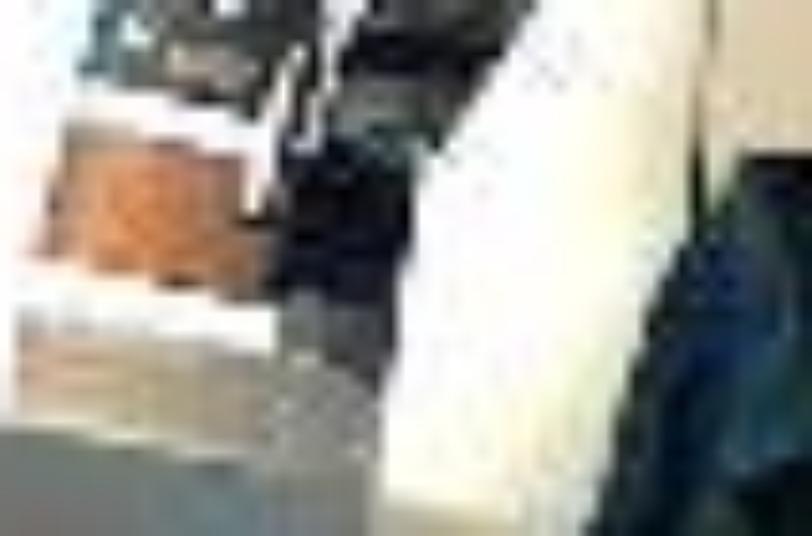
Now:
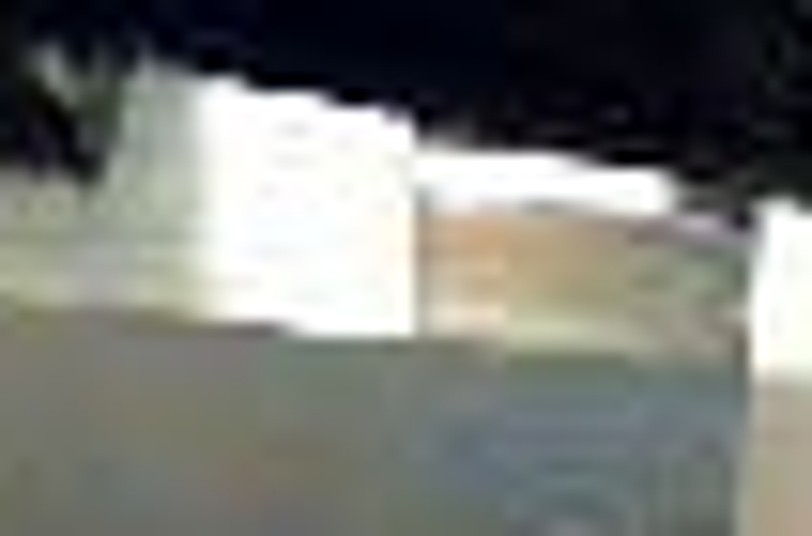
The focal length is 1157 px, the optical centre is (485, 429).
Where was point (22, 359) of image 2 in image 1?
out of view
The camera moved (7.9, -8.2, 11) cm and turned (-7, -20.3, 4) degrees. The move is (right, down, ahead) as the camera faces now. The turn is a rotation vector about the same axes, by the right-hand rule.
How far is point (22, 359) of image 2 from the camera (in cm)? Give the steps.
Match in image 1: out of view, so can't triangulate
Depth ~ 233.5 cm
